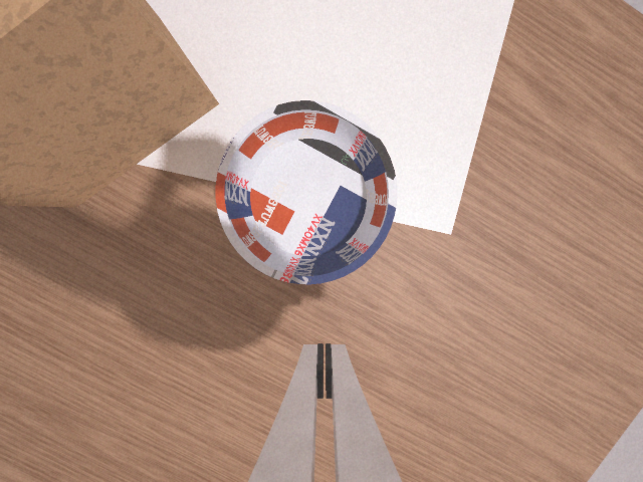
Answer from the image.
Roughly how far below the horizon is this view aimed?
84°
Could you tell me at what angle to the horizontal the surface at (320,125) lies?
76°
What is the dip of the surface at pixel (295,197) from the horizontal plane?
0°
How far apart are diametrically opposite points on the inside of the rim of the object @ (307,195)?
8.5 cm
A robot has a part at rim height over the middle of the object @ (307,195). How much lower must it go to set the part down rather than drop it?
2.7 cm
